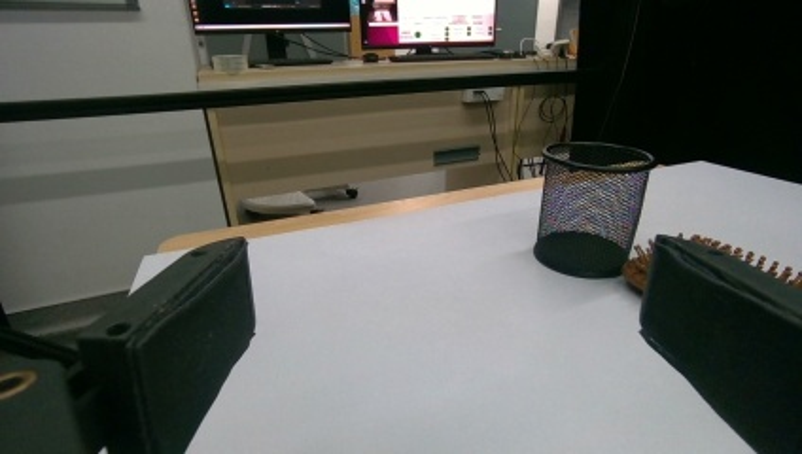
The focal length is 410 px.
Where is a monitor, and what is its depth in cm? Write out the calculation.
Location: (422, 25)
Edge pixels: (362, 26), (494, 26)
Size in the image = 494 - 362 = 132 px
Physical size ≈ 59.4 cm
Distance from the camera = focal length × physical size / size in the image = 410 × 59.4 / 132 = 184.5 cm
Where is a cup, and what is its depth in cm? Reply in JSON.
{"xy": [596, 173], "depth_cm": 31.1}
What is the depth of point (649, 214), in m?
0.47
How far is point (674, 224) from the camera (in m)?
0.45
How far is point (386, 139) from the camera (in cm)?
154.8
